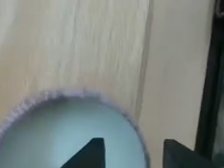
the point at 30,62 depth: 29 cm.
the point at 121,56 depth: 32 cm.
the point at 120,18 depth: 32 cm.
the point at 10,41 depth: 29 cm.
